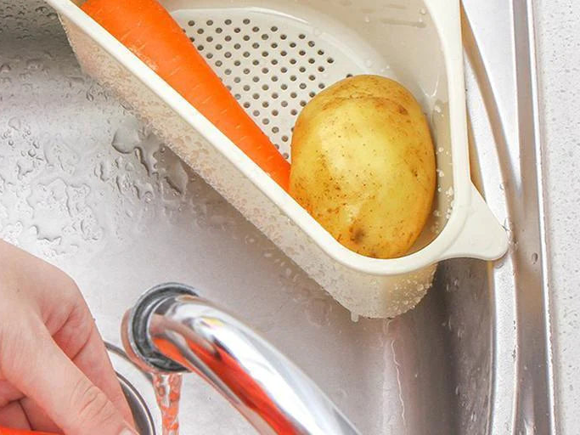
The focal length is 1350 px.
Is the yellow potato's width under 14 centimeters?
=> Yes
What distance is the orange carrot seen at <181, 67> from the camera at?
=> Roughly 66.4 centimeters
